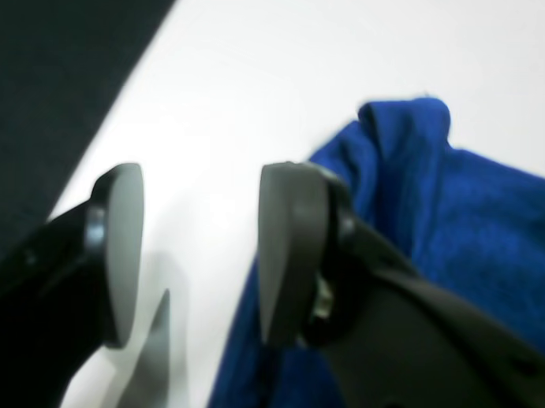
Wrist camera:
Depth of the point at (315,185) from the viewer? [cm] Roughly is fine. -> Roughly 9 cm.
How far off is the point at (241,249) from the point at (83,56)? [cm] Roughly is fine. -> Roughly 11 cm.
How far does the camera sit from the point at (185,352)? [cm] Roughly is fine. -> Roughly 15 cm.
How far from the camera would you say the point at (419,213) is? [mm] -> Roughly 159 mm.
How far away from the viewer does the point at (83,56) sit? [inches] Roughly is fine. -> Roughly 7 in.
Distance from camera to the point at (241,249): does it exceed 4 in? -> Yes.
